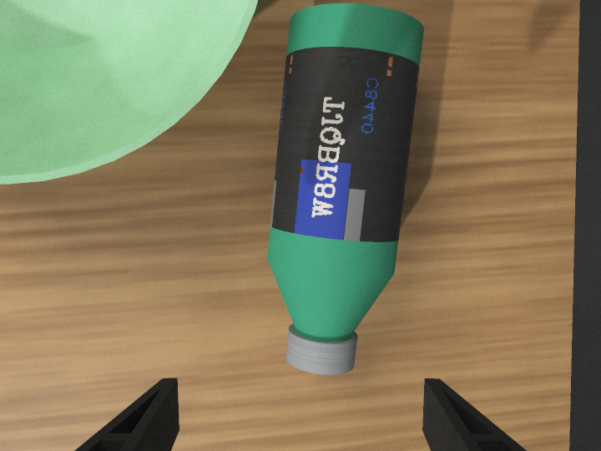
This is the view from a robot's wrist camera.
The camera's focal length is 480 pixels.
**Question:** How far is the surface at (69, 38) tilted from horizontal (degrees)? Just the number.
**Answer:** 0

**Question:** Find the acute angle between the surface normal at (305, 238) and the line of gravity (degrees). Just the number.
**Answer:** 34

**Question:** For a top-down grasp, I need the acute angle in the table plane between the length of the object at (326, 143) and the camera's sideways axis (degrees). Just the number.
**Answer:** 84

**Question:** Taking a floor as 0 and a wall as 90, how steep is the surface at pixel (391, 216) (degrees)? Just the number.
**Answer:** 41

